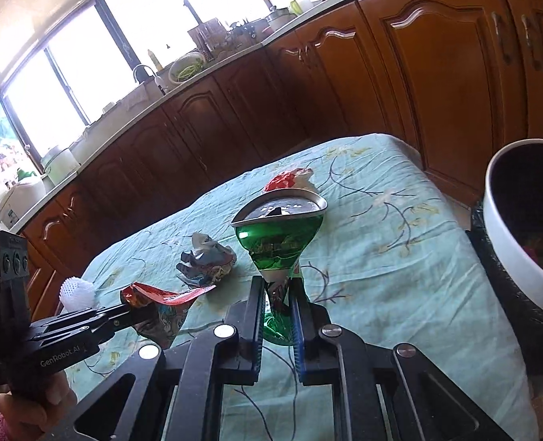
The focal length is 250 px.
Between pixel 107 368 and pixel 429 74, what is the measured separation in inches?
35.21

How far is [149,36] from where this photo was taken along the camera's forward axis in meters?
1.446

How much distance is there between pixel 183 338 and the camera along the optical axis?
22.7 centimetres

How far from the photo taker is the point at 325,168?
0.344m

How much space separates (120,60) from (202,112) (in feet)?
3.791

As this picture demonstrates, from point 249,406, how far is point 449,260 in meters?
0.188

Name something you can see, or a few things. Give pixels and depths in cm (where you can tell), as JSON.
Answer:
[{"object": "white mesh ball", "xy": [77, 291]}, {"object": "crushed green can", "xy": [281, 233], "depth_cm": 10.3}, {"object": "white-rimmed bin", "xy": [509, 233]}]

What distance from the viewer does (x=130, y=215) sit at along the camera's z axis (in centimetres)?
144.1

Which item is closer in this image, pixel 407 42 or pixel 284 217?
pixel 284 217

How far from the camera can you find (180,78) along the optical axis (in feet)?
4.895

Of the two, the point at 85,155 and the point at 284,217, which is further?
the point at 85,155

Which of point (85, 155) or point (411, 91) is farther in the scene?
point (85, 155)

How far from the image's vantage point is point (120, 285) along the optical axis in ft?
1.255

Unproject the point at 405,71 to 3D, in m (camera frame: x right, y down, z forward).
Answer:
(0.386, -0.428, 0.538)

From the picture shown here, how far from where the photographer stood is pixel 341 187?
0.293 m

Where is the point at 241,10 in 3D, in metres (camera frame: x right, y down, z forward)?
(-0.259, -1.761, 1.498)

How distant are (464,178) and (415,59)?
14.88 inches

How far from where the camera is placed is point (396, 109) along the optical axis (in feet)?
2.266
